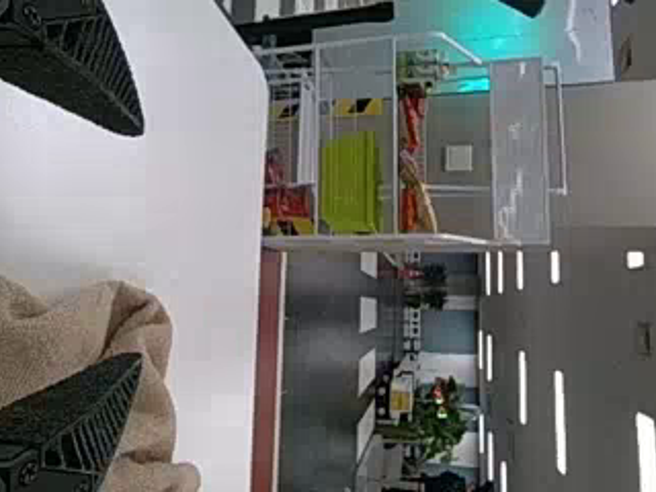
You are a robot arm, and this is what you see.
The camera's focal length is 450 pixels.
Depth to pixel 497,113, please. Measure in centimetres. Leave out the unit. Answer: 168.0
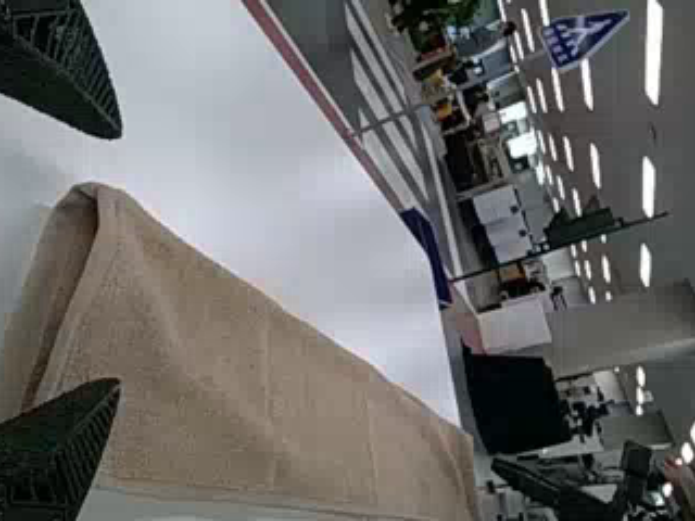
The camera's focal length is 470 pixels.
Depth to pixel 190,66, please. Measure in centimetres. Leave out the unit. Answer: 43.0
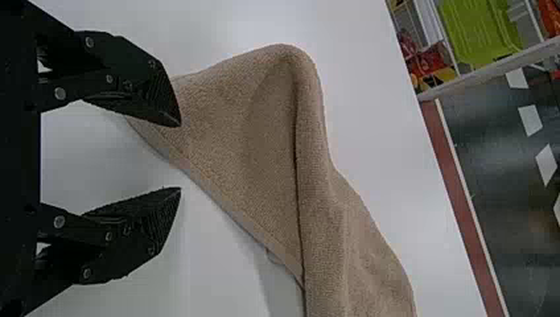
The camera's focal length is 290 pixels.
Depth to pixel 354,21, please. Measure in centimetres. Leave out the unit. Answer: 43.4
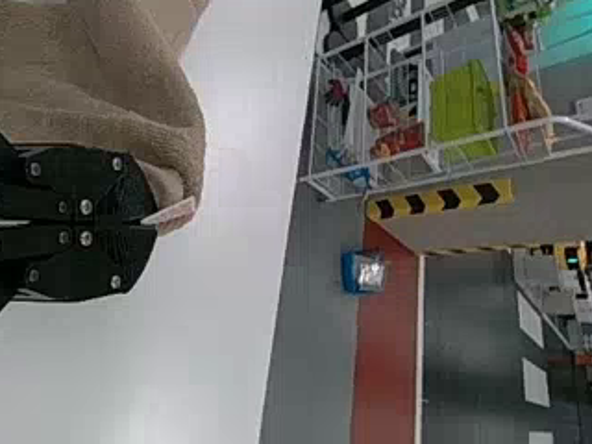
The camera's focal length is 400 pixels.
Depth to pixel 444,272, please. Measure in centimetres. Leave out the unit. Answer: 355.2
